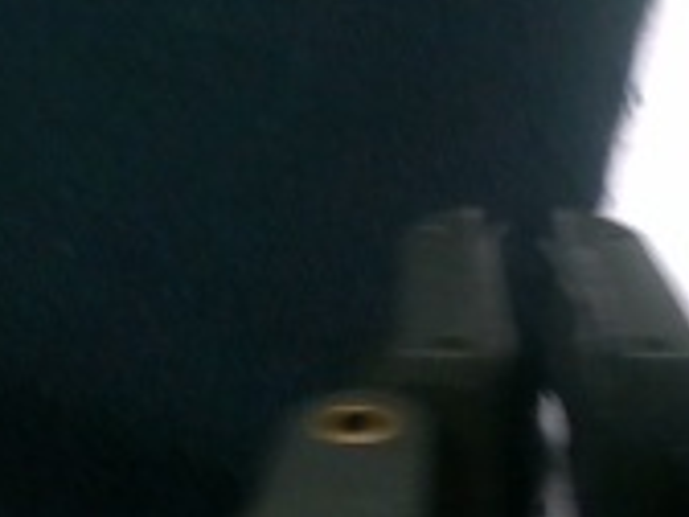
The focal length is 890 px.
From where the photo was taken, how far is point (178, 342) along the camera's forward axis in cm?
11.3

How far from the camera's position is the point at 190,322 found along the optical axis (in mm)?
116

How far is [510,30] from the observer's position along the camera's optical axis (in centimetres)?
15.8

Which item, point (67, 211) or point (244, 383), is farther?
point (67, 211)

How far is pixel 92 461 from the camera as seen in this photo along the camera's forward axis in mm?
107

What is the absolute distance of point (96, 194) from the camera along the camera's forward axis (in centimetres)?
13.8

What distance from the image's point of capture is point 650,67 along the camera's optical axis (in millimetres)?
147

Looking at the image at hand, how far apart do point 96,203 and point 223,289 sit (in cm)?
2.9

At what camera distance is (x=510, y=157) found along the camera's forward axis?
0.13 metres

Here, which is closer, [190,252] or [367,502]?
[367,502]

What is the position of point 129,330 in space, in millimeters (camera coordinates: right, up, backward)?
(-27, -9, -116)

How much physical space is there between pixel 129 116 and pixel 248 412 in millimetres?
68

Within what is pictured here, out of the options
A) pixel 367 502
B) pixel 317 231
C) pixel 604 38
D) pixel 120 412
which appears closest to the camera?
pixel 367 502

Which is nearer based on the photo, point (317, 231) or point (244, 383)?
point (244, 383)

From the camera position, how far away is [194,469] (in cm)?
10.3

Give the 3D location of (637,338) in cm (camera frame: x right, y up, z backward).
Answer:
(2.6, -0.7, -7.5)

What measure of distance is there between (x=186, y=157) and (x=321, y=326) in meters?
0.04

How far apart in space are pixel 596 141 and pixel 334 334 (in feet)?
0.17

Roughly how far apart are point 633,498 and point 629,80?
0.09m

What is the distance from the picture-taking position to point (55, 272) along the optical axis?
125 millimetres

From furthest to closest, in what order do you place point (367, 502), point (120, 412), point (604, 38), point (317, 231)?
point (604, 38)
point (317, 231)
point (120, 412)
point (367, 502)

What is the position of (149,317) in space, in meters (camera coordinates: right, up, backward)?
(-0.024, -0.008, -0.117)

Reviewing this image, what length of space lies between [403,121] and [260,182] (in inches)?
1.00
